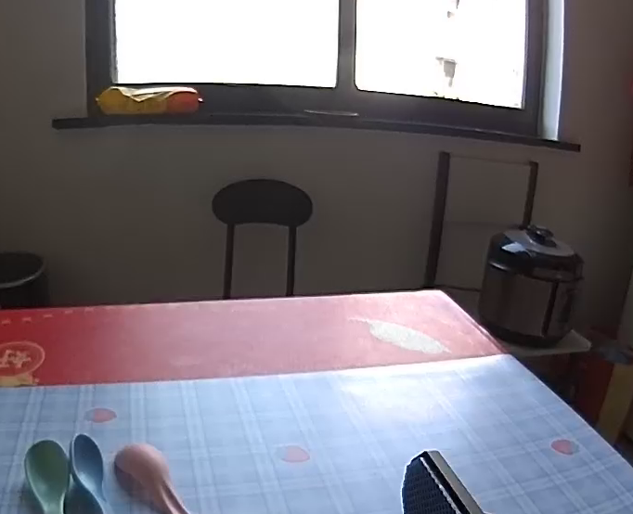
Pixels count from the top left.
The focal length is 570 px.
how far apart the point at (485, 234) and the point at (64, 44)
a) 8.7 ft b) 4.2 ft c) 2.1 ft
b
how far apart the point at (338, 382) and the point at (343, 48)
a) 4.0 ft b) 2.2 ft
a
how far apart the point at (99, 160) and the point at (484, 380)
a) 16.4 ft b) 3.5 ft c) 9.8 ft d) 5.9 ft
b
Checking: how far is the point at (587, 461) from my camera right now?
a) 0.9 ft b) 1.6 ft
b
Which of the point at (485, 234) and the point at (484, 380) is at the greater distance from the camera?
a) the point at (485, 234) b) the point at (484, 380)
a
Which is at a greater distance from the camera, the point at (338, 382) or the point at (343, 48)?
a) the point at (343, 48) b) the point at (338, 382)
a
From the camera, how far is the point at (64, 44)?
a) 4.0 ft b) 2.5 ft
a
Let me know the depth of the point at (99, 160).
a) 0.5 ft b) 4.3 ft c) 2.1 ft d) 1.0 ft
b
